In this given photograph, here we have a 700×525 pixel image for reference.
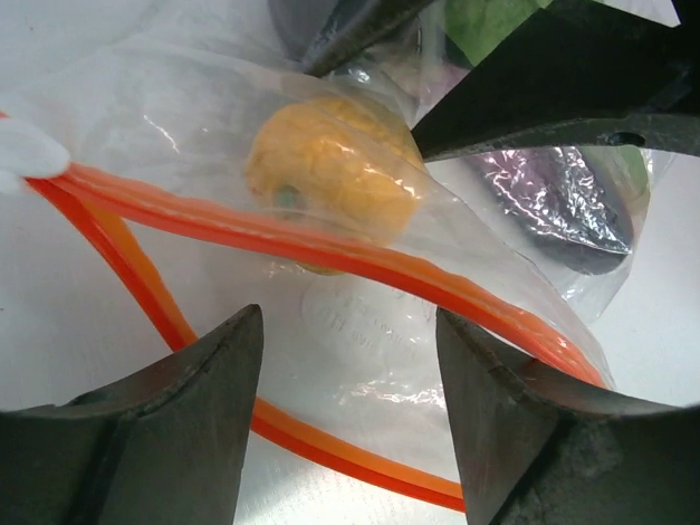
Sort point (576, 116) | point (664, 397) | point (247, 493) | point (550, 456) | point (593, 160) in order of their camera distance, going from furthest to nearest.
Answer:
point (664, 397)
point (593, 160)
point (247, 493)
point (576, 116)
point (550, 456)

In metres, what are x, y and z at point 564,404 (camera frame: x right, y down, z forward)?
(0.034, 0.023, 0.068)

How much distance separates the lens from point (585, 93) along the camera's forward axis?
0.114 meters

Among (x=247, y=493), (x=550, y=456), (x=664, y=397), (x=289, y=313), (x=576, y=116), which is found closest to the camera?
(x=550, y=456)

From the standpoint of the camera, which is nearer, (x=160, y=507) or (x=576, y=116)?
(x=160, y=507)

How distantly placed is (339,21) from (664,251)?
29.8cm

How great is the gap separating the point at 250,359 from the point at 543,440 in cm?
8.9

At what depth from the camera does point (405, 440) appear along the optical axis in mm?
177

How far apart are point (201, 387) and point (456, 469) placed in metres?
0.137

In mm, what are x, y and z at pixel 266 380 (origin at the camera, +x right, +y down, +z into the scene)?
(-30, 42, 156)

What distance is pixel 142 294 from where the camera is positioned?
0.469ft

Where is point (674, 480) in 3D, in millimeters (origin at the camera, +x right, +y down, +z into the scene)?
(34, 23, 44)

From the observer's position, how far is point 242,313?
137 mm

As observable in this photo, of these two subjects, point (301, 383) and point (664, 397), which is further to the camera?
point (664, 397)

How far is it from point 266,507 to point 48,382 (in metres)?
0.079

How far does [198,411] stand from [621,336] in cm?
26.2

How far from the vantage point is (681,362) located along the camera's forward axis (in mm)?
286

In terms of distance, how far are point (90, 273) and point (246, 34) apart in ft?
0.377

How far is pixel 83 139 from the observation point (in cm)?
14.7

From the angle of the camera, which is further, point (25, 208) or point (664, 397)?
point (664, 397)

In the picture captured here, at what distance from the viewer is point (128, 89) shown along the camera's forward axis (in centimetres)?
15.7

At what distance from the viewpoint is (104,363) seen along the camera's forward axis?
13.4cm

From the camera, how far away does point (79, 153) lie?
0.146 metres
